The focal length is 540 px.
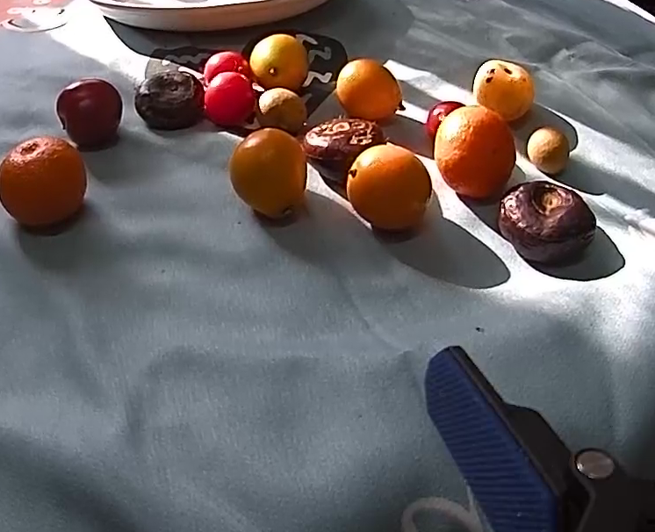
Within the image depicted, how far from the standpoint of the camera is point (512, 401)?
0.177 meters

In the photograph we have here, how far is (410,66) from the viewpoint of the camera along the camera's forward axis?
1.210ft

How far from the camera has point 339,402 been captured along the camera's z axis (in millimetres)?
176

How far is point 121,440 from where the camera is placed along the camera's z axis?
162mm

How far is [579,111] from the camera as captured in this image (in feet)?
1.088

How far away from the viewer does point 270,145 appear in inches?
9.48

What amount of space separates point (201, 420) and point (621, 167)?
10.67 inches

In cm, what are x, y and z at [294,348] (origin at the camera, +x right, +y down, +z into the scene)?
(-1.2, 3.0, 19.9)

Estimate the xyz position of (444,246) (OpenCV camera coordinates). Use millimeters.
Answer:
(55, -8, 249)

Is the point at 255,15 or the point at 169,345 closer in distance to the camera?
the point at 169,345

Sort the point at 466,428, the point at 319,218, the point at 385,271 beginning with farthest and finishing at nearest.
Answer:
the point at 319,218 → the point at 385,271 → the point at 466,428

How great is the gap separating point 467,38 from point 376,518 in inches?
14.76

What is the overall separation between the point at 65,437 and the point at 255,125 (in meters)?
0.213

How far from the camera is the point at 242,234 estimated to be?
24.7 cm

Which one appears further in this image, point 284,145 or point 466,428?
point 284,145

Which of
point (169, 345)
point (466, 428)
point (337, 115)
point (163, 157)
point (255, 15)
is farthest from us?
point (255, 15)

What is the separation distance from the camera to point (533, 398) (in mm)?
178

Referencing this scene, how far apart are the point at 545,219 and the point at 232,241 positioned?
0.475 feet

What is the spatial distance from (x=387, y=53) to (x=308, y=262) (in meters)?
0.218

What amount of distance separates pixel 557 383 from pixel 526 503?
116 mm

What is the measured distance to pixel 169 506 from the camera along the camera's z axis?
14.6 cm

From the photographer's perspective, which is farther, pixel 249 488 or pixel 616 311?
pixel 616 311

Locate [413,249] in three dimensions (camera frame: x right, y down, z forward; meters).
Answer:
(0.040, -0.007, 0.247)
